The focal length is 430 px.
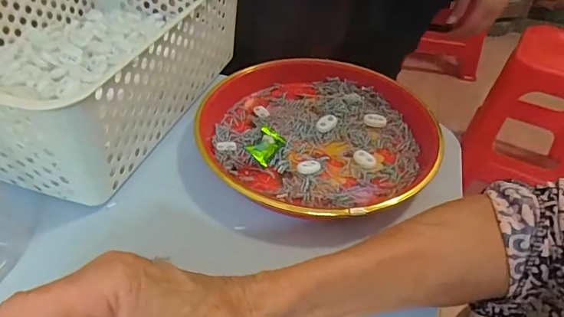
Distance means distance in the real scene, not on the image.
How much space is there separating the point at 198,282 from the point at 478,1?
0.674 metres

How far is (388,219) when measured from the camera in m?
0.345

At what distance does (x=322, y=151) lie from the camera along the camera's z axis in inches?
16.08

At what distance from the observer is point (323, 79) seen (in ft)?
1.606

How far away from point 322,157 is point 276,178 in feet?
0.176

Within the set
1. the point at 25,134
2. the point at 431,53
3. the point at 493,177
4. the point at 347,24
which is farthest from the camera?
the point at 431,53

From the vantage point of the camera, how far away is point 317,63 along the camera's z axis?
1.601 ft

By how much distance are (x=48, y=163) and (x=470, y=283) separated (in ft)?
0.977

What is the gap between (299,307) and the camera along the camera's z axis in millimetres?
234

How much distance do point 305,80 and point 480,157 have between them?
105.7 cm

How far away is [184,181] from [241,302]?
0.587ft

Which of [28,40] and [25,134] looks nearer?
[25,134]

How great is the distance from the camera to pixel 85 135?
0.297 metres

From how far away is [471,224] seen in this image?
27.7 centimetres

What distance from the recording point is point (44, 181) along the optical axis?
0.332 m

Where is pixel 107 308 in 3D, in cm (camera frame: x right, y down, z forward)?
(-8.0, 6.9, 20.0)

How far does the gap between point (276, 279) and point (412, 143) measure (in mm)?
237

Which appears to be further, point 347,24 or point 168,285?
point 347,24

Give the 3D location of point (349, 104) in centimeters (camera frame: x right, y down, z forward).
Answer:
(7.2, -5.7, 45.8)

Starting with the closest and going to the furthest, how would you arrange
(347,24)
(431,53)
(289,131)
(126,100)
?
1. (126,100)
2. (289,131)
3. (347,24)
4. (431,53)

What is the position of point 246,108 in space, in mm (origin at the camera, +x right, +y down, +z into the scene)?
(-38, -53, 457)

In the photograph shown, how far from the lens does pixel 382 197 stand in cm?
36.5

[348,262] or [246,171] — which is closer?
[348,262]
